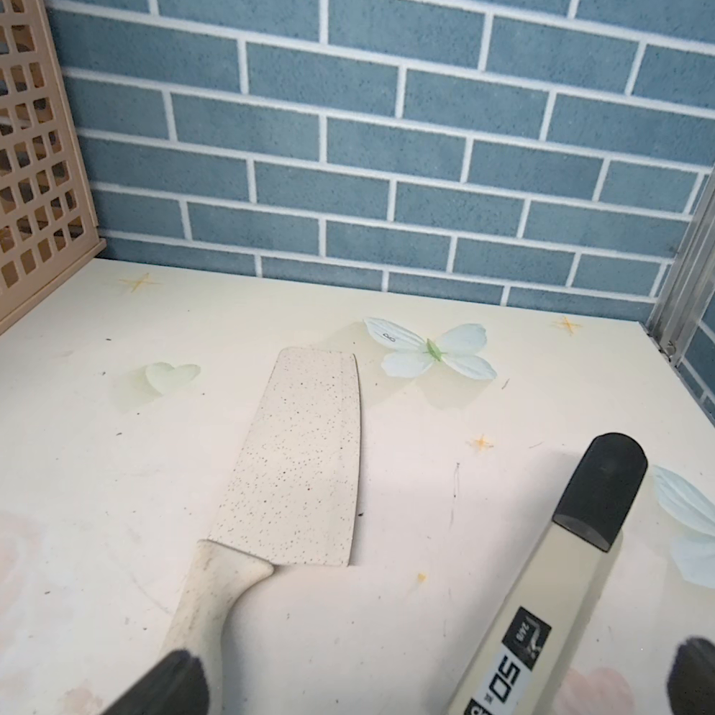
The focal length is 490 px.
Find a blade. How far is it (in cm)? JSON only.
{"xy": [286, 516], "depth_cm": 25.0}
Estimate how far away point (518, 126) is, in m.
0.418
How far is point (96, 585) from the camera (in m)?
0.209
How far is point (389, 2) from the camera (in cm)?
36.5
